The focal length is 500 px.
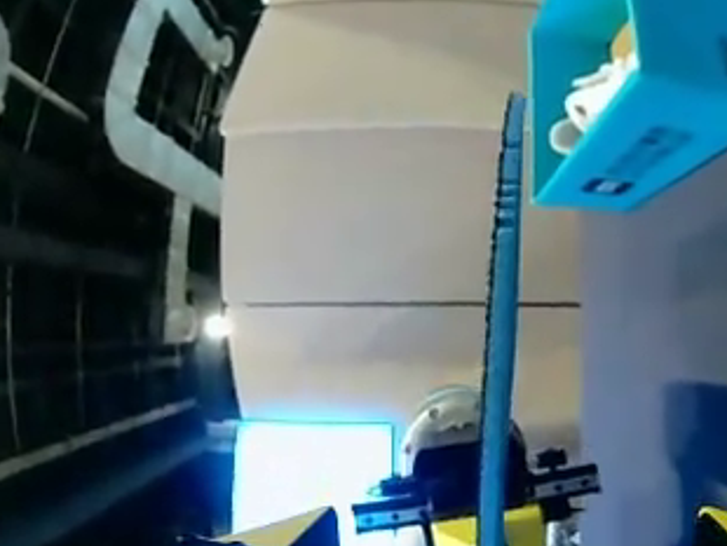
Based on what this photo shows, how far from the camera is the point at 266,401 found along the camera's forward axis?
79.88 inches

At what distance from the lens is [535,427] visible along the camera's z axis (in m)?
1.87

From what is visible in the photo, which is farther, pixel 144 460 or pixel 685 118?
pixel 144 460

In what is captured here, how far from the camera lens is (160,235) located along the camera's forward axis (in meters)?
5.80

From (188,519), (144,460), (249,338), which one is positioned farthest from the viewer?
(188,519)

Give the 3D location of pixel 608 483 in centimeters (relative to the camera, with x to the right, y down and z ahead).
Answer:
(37.3, 33.4, 65.4)

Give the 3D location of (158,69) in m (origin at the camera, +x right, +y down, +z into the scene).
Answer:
(-2.677, -2.481, 5.372)

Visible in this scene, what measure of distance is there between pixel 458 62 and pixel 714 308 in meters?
1.72

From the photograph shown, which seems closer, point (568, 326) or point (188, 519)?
point (568, 326)

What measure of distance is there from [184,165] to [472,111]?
5.20 m

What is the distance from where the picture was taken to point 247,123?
1871 millimetres

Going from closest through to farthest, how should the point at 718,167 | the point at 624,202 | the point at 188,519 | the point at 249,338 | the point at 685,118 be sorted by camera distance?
the point at 685,118 → the point at 718,167 → the point at 624,202 → the point at 249,338 → the point at 188,519

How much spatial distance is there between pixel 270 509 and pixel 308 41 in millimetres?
1904

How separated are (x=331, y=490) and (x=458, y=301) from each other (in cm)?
88.3

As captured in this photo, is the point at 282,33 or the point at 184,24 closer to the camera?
the point at 282,33

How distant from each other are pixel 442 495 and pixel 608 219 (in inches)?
24.14

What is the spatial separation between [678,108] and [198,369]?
646.0 centimetres

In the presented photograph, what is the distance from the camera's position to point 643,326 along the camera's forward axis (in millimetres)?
564

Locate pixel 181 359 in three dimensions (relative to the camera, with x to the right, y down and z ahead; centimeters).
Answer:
(-240.5, 100.9, 604.7)

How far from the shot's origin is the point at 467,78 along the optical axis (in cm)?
182.5

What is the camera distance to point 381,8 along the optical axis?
2047 millimetres

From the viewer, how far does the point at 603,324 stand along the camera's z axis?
71.6 cm

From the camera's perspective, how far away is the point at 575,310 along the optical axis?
1823 mm
